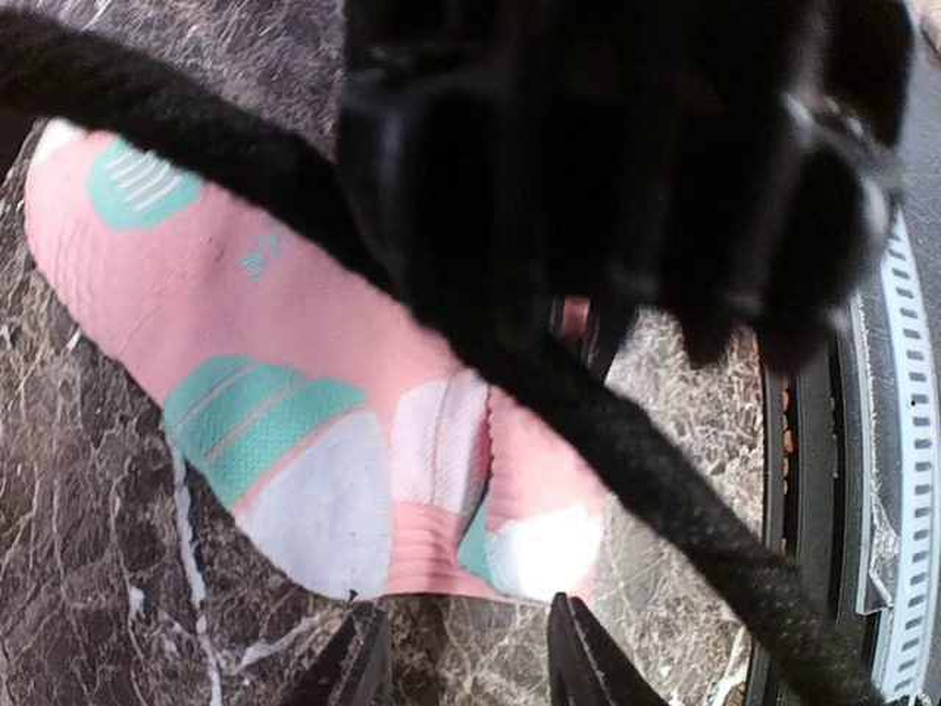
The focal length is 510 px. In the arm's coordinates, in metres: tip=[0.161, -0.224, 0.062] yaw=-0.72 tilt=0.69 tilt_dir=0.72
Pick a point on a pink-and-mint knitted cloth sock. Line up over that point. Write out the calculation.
Pink-and-mint knitted cloth sock: at (285, 412)
Going straight down, the gripper lands at: (451, 580)
Error right in the image ≈ -0.048 m
Error up in the image ≈ 0.048 m
Image right, in the arm's axes = (cos(yaw), sin(yaw)) = (cos(-0.72), sin(-0.72)) = (0.752, -0.659)
Image up, in the arm's axes = (-sin(yaw), cos(yaw)) = (0.659, 0.752)
Move = error right * image right + error up * image up = -0.048 * (0.752, -0.659) + 0.048 * (0.659, 0.752) = (-0.004, 0.068) m
New position = tip + move = (0.161, -0.224) + (-0.004, 0.068) = (0.157, -0.156) m
Length of the move = sqrt((-0.004)^2 + 0.068^2) = 0.068 m
Lined up to begin with (within 0.02 m)? 0.068 >= 0.02, so no
